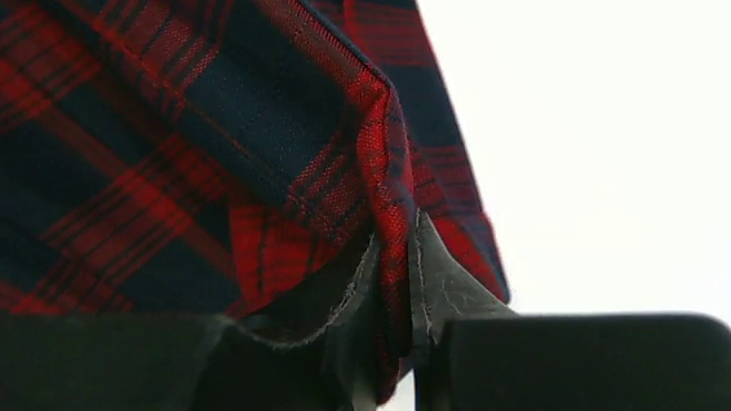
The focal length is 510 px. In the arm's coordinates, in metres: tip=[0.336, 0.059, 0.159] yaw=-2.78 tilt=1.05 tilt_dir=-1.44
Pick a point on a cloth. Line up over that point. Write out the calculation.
Cloth: at (225, 102)
Spot straight below the gripper: (317, 227)
Gap right in the picture ≈ -0.048 m
Gap up in the picture ≈ 0.047 m
Picture right, in the arm's axes = (cos(yaw), sin(yaw)) = (cos(-2.78), sin(-2.78)) = (-0.935, -0.354)
Picture up, in the arm's axes = (-sin(yaw), cos(yaw)) = (0.354, -0.935)
Move = gap right × picture right + gap up × picture up = -0.048 × (-0.935, -0.354) + 0.047 × (0.354, -0.935) = (0.062, -0.027) m
New position = tip + move = (0.336, 0.059) + (0.062, -0.027) = (0.398, 0.032) m
Distance to move = √(0.062² + (-0.027)²) = 0.068 m
Already lined up (within 0.02 m)? 0.068 ≥ 0.02, so no
